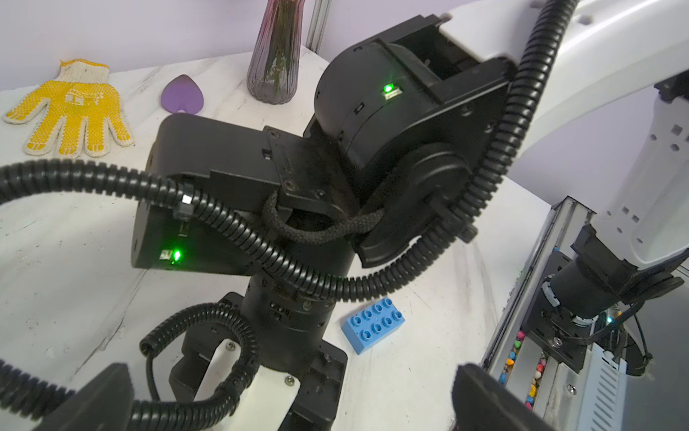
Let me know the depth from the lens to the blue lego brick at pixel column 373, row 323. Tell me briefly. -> 36.9 cm, roughly.
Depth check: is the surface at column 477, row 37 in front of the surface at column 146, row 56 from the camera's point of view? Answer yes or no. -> yes
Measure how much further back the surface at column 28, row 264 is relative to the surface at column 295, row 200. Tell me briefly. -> Close to 14.4 cm.
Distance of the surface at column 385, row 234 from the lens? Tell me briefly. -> 15.1 cm.
